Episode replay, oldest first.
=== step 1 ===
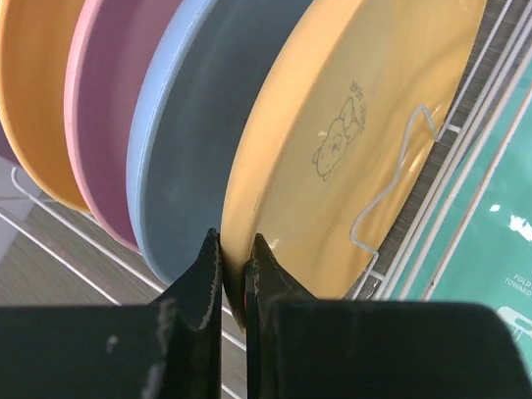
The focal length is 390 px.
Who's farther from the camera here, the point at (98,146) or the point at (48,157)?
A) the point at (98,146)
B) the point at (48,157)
B)
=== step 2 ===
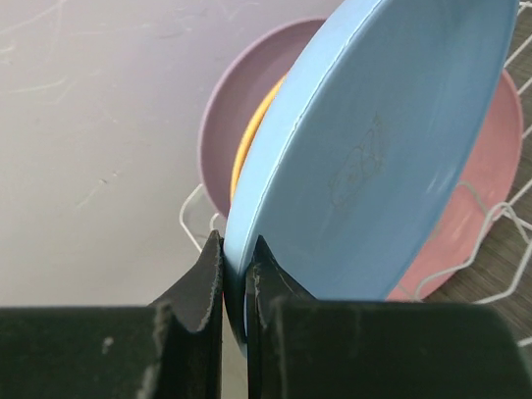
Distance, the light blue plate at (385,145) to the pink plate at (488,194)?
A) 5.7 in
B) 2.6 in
A)
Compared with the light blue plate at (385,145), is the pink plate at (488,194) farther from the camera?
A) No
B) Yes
B)
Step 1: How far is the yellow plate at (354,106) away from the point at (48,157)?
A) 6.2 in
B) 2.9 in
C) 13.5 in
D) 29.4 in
A)
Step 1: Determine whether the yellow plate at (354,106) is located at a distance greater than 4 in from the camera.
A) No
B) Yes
B)
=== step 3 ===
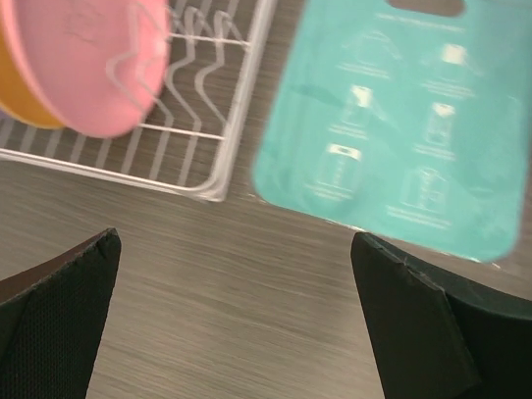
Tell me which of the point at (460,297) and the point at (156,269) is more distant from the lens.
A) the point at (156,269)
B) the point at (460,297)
A)
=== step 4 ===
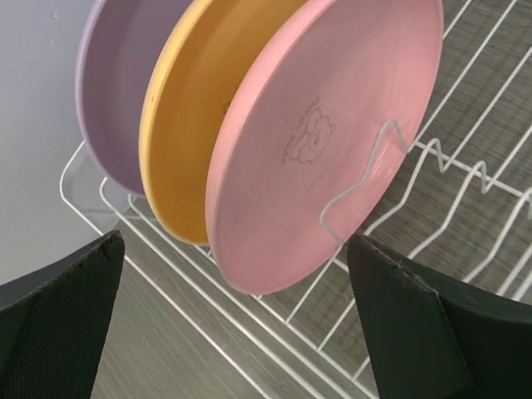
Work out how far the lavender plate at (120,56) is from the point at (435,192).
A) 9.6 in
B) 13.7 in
A)
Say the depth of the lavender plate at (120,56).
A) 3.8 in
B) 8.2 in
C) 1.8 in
B)
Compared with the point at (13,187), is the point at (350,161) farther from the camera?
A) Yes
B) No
B)
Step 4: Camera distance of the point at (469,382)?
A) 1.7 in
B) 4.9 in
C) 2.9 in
C)
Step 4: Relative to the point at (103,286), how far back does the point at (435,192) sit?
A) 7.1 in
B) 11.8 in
A)
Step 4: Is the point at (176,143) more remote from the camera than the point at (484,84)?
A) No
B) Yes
A)
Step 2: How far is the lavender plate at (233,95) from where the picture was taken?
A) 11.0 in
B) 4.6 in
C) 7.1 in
A)
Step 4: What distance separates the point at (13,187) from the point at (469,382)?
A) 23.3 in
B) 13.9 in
B)
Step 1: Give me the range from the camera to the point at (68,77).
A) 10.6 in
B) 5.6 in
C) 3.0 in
B)
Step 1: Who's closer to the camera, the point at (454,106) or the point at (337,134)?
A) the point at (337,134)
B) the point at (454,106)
A)
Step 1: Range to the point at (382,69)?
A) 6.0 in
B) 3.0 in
A)
